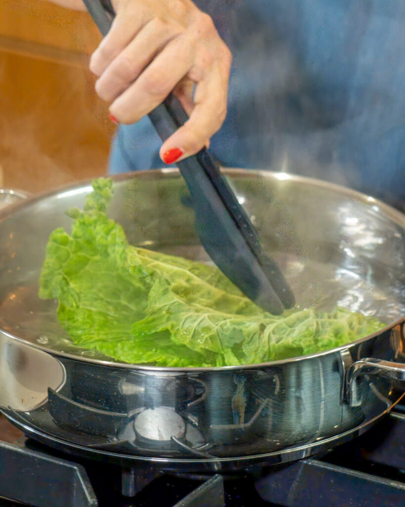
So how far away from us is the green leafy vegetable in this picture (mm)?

552

